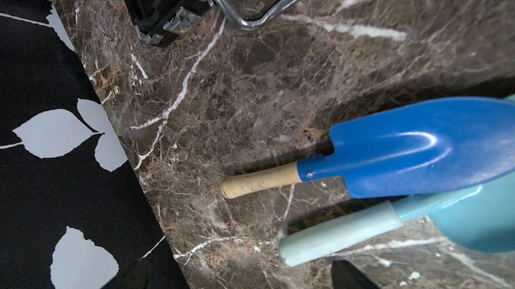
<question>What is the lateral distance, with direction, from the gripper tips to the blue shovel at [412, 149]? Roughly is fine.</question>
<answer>11 centimeters to the right or so.</answer>
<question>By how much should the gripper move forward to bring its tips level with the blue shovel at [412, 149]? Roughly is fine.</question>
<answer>Around 5 centimeters to go.</answer>
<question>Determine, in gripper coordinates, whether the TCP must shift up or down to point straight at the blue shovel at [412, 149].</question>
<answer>Shift up.</answer>
